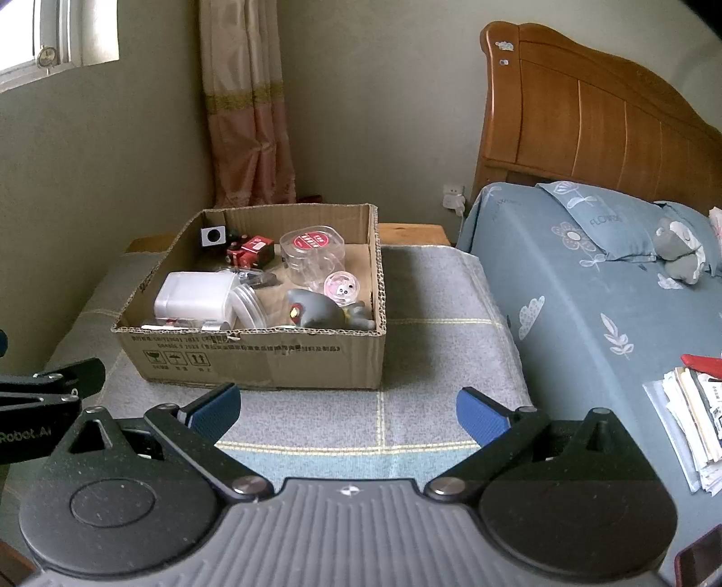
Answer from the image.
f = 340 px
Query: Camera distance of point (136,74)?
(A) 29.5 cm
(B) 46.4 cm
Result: (B)
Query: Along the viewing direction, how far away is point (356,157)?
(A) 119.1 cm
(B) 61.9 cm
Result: (A)
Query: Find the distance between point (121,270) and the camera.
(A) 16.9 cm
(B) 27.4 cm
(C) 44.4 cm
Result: (C)
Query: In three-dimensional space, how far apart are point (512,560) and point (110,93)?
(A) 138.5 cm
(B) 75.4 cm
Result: (B)
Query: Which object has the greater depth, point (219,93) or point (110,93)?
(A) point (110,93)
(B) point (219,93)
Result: (B)
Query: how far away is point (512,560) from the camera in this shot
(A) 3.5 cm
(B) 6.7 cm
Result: (A)
